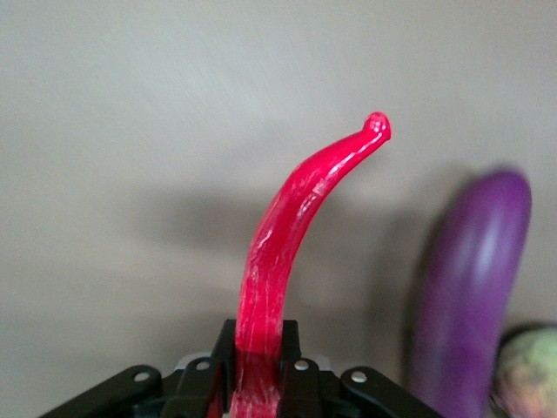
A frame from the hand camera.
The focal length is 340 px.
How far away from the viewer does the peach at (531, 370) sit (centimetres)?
17.2 centimetres
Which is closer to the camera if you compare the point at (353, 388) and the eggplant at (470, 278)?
the point at (353, 388)
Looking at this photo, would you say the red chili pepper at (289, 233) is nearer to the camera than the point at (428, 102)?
yep
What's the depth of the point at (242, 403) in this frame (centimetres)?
12.4 centimetres
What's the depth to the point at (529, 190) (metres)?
0.163 metres
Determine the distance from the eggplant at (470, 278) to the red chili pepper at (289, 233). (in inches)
3.9 inches
